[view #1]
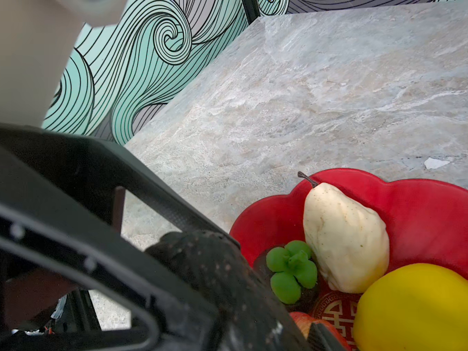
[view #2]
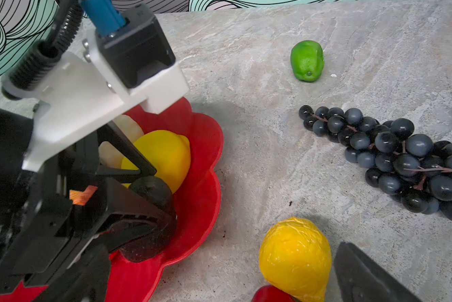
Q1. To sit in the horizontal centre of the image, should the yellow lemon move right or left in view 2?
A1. left

